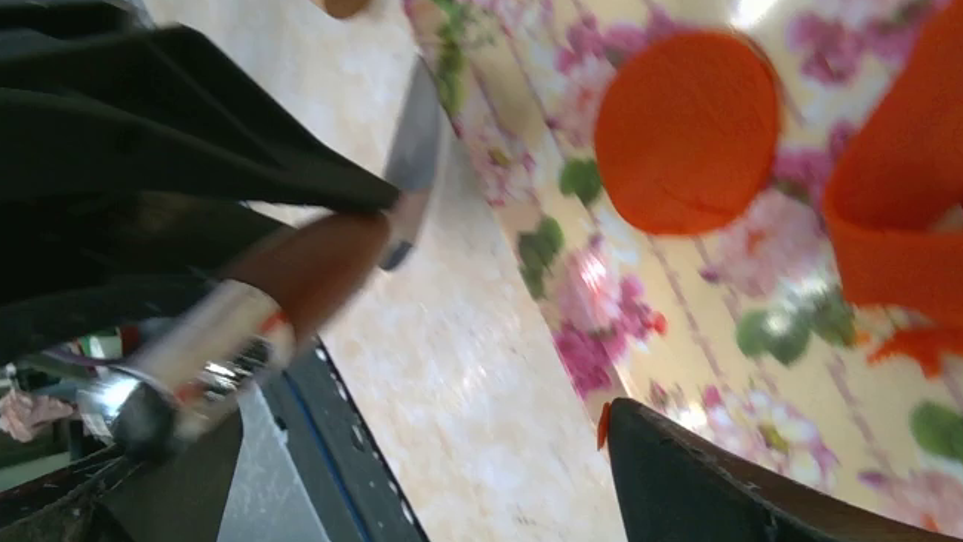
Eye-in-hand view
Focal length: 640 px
Suppose the flowered cloth at pixel (695,333) and a cup placed at the exact middle of the image trade positions. Which way does the cup travel, right or left?
right
After turning this image 90 degrees to the left, is the flowered cloth at pixel (695,333) in the bottom or top half?
top
I want a half-size crop that excludes the dough at pixel (944,271). Which half do I discard, left or right?
right
